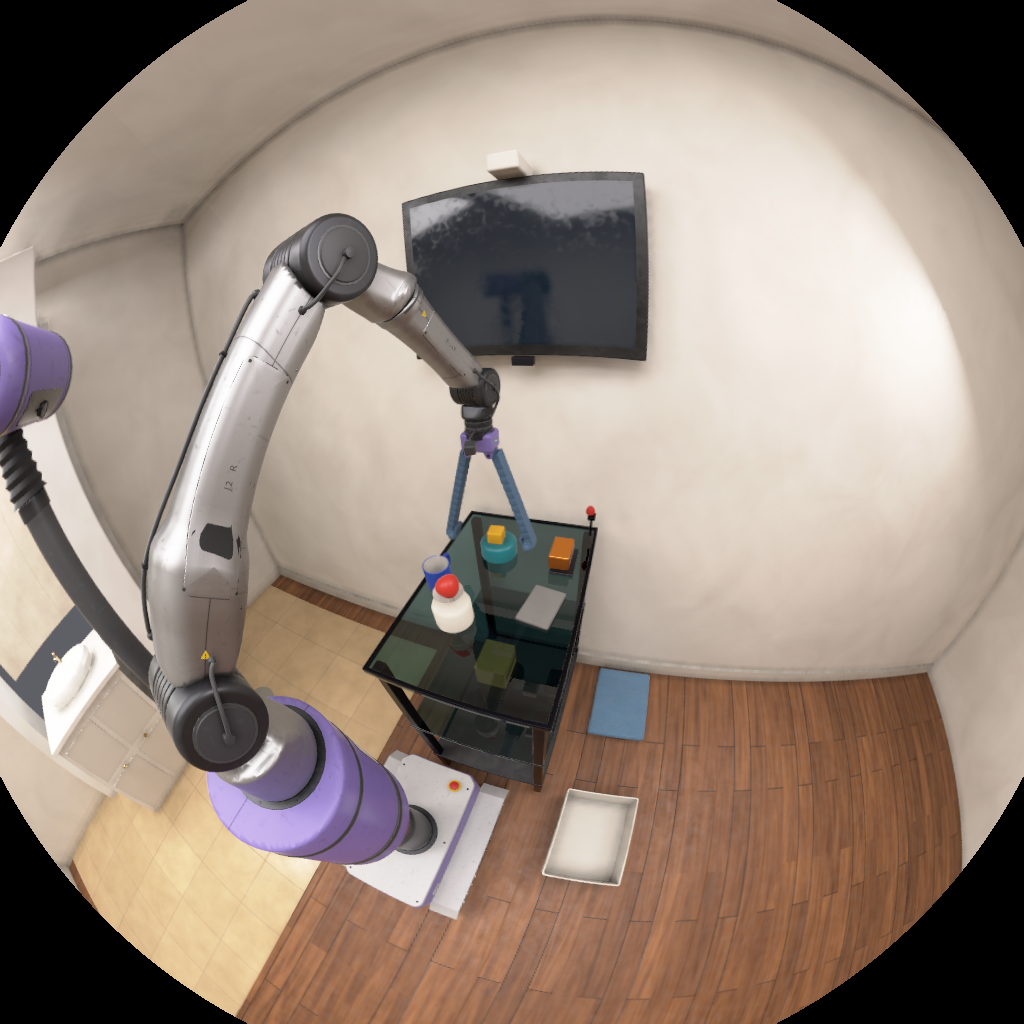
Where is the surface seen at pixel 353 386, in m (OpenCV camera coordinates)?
(-0.596, -0.472, 1.154)

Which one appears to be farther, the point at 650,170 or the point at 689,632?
the point at 689,632

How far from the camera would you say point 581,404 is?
0.960 metres

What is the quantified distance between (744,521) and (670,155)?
3.691 ft

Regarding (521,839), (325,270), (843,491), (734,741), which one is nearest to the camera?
(325,270)

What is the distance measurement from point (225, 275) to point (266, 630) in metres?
2.090

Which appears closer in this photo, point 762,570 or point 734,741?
point 762,570

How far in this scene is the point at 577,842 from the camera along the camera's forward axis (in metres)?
0.878

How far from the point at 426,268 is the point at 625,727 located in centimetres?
184.8

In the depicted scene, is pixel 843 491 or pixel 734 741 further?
pixel 734 741

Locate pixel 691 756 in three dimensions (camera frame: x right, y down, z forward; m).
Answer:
(0.787, 1.072, 1.115)

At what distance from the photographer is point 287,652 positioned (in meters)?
1.656

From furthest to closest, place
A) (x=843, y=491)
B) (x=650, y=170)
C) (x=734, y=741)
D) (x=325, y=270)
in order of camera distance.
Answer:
(x=734, y=741), (x=843, y=491), (x=650, y=170), (x=325, y=270)

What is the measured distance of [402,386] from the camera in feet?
3.604

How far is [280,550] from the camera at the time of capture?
206.5 cm

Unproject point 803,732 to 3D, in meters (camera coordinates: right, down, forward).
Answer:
(1.438, 1.088, 1.028)

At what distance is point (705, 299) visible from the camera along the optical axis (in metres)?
0.682

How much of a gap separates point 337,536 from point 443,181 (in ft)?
5.490

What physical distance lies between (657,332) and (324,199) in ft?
4.018

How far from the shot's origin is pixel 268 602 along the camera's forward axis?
1988 millimetres

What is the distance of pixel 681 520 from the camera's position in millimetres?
1057

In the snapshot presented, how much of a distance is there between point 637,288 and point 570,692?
63.41 inches

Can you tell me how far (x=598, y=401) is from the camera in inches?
36.97
